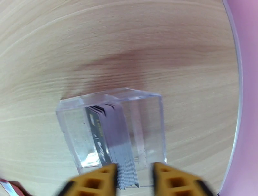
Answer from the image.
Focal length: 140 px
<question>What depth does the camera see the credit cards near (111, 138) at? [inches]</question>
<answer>Around 4.2 in</answer>
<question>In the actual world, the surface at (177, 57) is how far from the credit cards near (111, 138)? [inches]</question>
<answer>Around 5.1 in</answer>
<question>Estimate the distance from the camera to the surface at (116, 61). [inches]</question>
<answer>Around 6.3 in</answer>
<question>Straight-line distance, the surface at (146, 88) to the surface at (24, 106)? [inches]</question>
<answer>Around 7.4 in</answer>
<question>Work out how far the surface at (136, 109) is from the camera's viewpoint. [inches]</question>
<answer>Around 6.8 in</answer>
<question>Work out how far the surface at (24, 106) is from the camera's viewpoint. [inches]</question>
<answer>Around 6.1 in</answer>
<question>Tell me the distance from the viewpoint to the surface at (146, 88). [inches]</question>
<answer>Around 6.7 in</answer>
